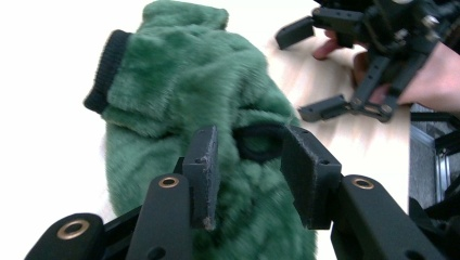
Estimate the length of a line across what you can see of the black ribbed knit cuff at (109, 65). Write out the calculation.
True span: about 4.9 cm
Edges: (92, 111), (122, 31)
Span in the image = sqrt((122 - 92)^2 + (111 - 31)^2) = 85 px
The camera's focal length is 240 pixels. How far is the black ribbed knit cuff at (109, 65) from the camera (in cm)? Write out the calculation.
Distance = focal length * true span / span in the image = 240 * 4.9 / 85 = 13.8 cm
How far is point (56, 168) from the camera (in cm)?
15.0
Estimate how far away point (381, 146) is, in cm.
24.4
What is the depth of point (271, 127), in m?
0.14
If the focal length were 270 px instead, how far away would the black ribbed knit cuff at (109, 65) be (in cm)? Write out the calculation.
Distance = focal length * true span / span in the image = 270 * 4.9 / 85 = 15.6 cm
